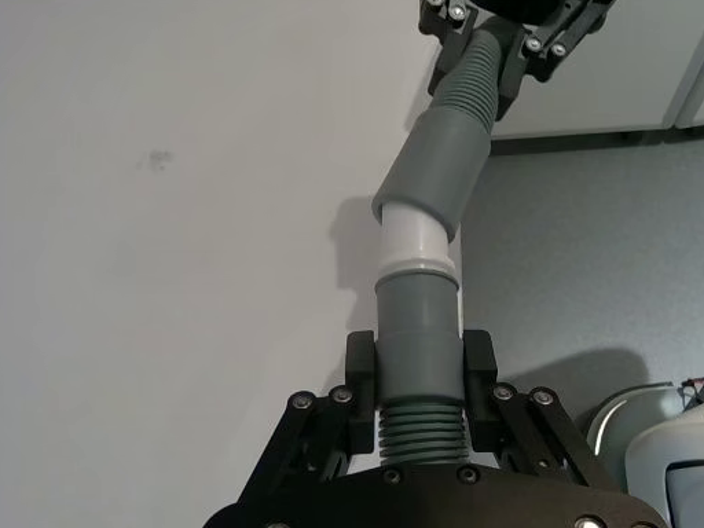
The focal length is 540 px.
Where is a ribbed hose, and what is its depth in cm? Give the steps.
Position in the image: (422, 432)
Endpoints: (379, 433), (465, 431)
Apparent size = √((465 − 379)² + (433 − 431)²) = 86 px
Actual size ≈ 2.5 cm
Depth = focal length × actual size ÷ apparent size = 540 × 2.5 ÷ 86 = 15.7 cm
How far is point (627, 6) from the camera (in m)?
0.941
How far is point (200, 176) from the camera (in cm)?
31.2
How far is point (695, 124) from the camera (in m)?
1.217
